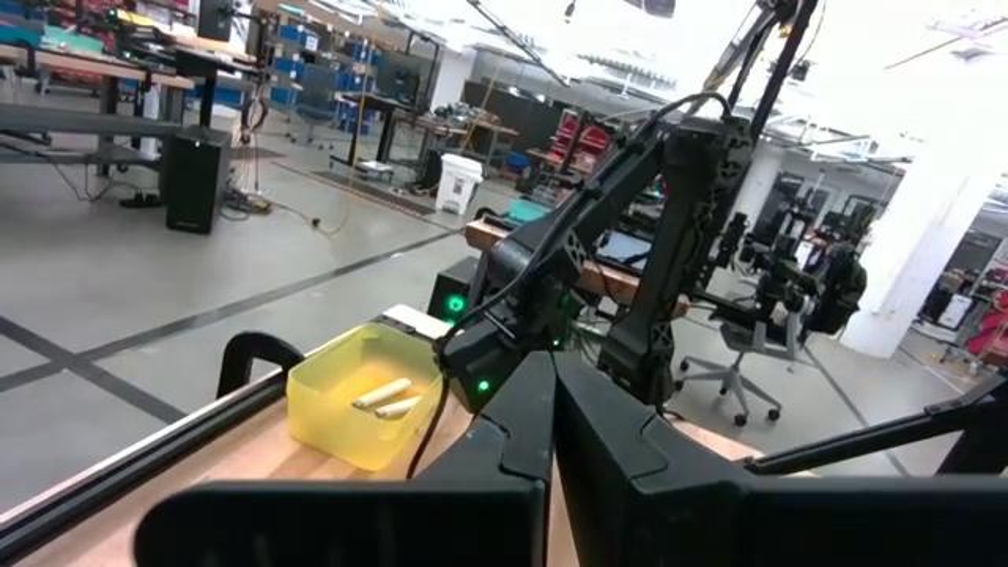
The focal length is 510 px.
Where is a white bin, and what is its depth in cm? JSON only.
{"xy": [460, 170], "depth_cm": 535.1}
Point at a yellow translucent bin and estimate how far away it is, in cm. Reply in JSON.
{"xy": [375, 355], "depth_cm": 67.8}
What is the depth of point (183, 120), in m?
3.801
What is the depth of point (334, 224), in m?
4.205
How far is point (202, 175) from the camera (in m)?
3.141
